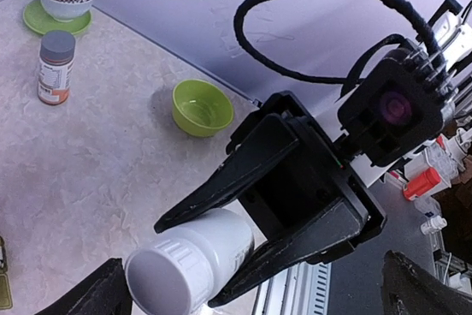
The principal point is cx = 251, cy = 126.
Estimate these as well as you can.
Q: Could you work out the 3D offset from the gripper's fingertips to the white pill bottle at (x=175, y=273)? Three numbers please, in millimeters, along the camera axes: x right, y down, z forward.
A: (-25, -5, -9)
